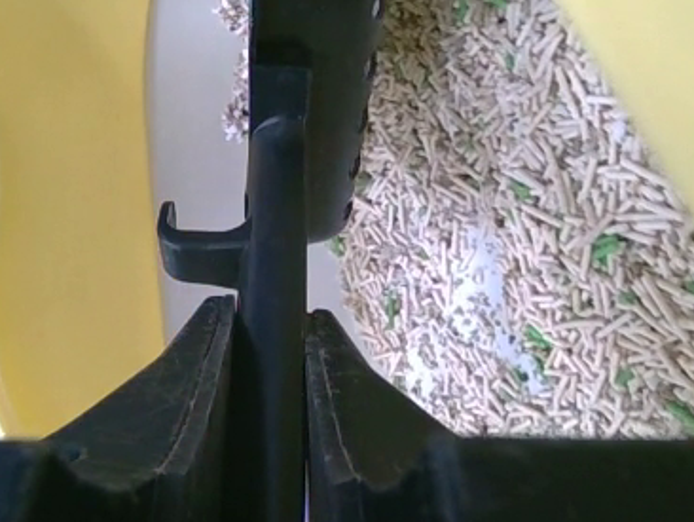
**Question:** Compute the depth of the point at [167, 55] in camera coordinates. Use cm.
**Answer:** About 27.0 centimetres.

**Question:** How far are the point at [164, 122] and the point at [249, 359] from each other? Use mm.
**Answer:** About 182 millimetres.

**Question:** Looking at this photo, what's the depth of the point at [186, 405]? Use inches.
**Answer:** About 3.7 inches.

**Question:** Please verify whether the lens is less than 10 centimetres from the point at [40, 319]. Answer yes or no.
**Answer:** No.

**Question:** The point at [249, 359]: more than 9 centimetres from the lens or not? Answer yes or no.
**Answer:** Yes.

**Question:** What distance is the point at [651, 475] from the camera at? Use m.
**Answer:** About 0.035 metres.

